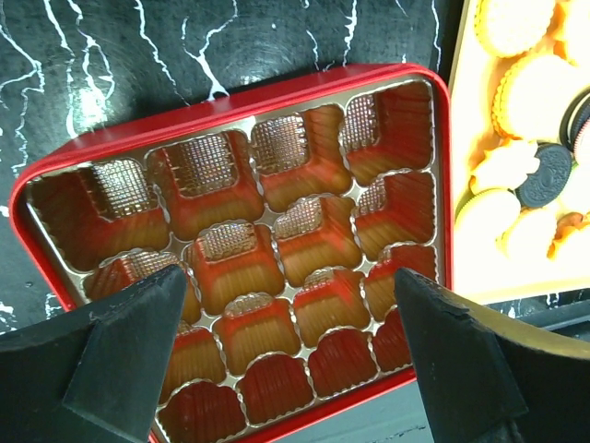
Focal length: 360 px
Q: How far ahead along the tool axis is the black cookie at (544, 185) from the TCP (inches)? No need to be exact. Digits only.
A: 4
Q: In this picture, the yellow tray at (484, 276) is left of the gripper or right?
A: right
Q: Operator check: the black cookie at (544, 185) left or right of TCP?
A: right
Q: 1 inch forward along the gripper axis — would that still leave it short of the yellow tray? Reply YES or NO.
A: YES
